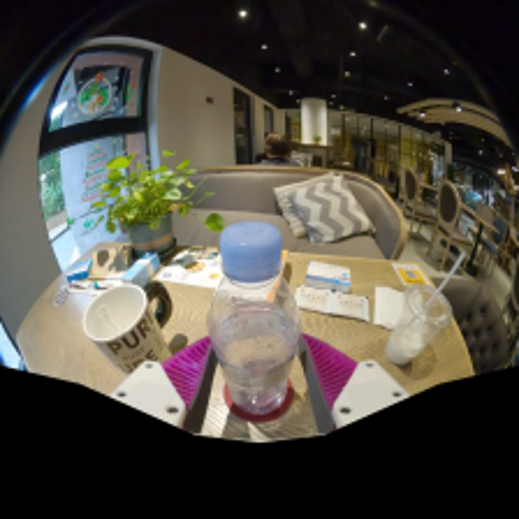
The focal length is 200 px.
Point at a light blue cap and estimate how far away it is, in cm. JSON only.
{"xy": [251, 251], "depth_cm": 8.3}
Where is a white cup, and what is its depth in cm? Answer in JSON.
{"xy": [121, 320], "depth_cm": 20.3}
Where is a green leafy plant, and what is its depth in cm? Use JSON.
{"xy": [142, 195], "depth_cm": 39.6}
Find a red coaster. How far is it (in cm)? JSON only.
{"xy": [260, 418], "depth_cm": 18.5}
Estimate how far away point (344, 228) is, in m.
1.034
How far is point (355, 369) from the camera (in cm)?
8.7
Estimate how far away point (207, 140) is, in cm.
228.8
